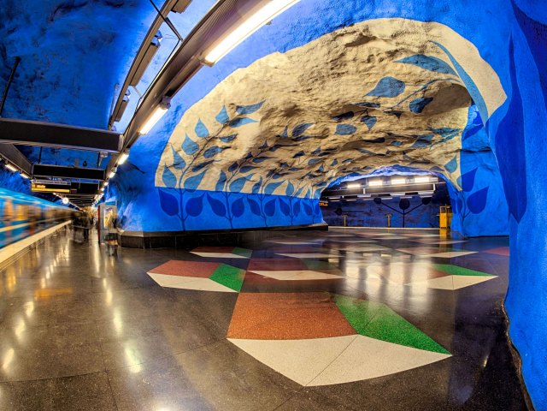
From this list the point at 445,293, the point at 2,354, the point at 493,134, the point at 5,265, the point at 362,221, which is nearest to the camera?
the point at 2,354

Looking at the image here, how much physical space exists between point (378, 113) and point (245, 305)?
308 inches

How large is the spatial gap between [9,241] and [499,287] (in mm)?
15499

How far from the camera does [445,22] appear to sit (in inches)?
146

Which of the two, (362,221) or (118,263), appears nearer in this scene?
(118,263)

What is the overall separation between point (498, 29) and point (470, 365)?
3.22 m

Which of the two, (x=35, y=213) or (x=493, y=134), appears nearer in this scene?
(x=493, y=134)

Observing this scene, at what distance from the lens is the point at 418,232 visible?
16.8 metres

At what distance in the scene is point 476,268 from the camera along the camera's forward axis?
5.50 m

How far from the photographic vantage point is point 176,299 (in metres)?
3.72

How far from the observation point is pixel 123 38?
500 cm

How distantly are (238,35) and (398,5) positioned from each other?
9.79 feet

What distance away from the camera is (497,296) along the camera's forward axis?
142 inches

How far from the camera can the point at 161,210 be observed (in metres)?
11.0

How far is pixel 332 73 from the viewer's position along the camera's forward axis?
622cm

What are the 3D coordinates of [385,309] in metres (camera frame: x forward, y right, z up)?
(3.24, 1.45, -1.34)

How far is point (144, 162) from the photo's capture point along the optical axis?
32.8 feet

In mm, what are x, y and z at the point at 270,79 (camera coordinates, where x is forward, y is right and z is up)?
(6594, -79, 3320)

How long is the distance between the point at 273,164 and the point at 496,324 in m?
11.6

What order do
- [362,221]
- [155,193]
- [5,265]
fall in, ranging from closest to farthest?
[5,265] < [155,193] < [362,221]

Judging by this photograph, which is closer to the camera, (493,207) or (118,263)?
(118,263)

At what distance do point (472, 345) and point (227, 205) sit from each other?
12.1 m

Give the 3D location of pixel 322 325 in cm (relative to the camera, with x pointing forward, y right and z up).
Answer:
(278, 55, -133)
